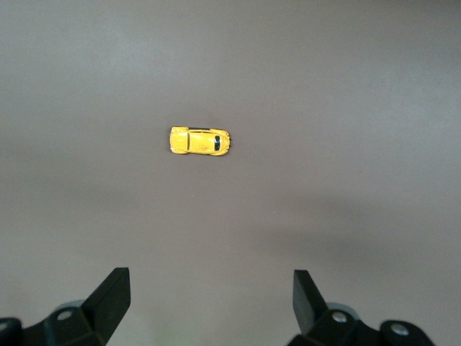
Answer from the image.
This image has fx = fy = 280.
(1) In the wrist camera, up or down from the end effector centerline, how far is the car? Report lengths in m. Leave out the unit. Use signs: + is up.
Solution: +0.079
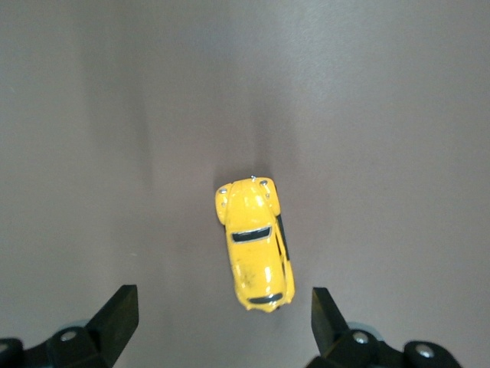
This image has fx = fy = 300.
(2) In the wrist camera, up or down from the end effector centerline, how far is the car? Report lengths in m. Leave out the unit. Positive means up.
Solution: +0.014
